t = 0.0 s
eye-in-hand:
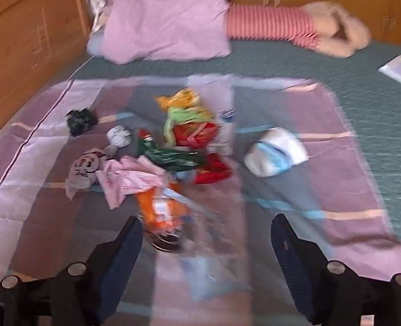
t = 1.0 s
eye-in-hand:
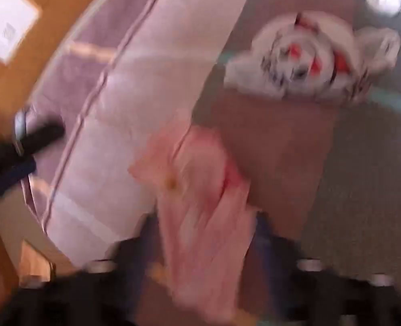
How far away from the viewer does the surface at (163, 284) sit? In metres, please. Depth: 0.190 meters.
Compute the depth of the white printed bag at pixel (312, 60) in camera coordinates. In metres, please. 0.151 meters.
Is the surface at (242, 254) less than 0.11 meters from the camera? no
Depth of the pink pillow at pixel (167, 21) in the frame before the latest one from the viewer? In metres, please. About 0.806 meters.
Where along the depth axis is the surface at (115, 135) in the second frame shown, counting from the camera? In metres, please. I'd say 0.253 meters.
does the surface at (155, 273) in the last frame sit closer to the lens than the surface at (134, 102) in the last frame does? yes
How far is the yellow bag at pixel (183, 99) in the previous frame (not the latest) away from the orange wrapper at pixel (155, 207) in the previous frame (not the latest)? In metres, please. approx 0.230 meters
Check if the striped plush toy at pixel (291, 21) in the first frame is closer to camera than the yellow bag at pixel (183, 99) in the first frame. no
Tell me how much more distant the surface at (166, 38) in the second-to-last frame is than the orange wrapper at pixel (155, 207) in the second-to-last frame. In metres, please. Looks like 0.452 meters.
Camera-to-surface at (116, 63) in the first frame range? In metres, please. The depth is 0.842 meters.
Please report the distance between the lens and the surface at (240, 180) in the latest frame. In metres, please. The camera is 0.168 meters from the surface at (240, 180) in the latest frame.
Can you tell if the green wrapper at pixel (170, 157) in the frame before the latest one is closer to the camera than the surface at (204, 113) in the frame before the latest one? yes
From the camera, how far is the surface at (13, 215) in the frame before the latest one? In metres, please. About 0.385 meters from the camera.
